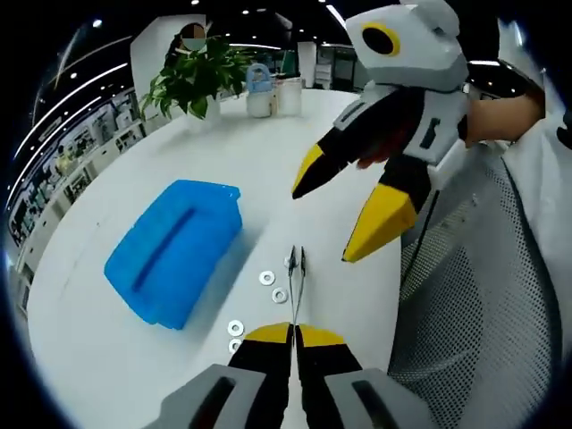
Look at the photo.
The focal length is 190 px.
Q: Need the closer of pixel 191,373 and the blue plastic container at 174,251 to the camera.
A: pixel 191,373
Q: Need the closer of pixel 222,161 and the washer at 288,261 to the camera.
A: washer at 288,261
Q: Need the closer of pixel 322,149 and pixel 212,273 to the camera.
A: pixel 322,149
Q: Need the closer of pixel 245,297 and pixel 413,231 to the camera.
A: pixel 245,297
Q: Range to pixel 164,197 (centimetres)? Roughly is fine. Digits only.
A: 21
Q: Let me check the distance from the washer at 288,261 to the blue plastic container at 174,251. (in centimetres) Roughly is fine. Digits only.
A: 15
